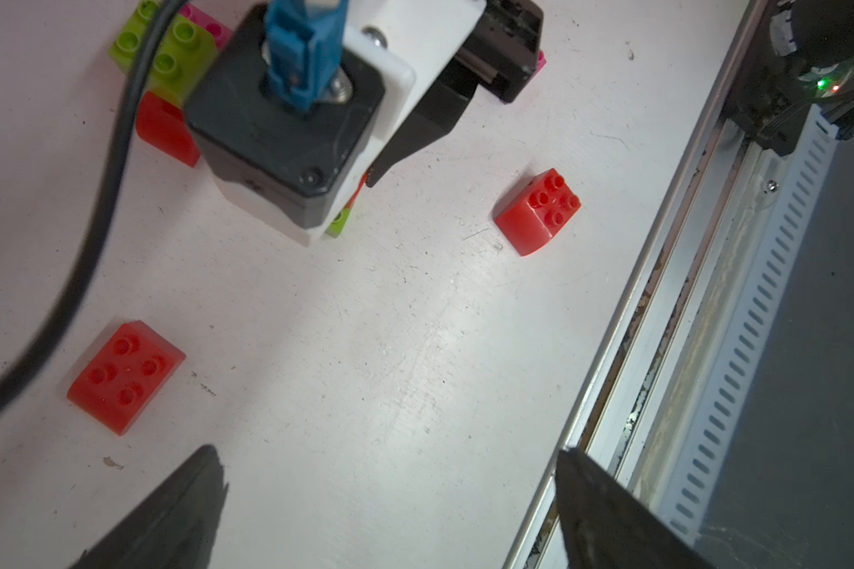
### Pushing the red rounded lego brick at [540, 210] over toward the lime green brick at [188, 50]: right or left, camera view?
left

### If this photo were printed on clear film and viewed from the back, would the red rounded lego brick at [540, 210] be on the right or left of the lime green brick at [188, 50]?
left

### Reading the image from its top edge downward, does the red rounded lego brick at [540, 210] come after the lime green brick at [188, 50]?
yes

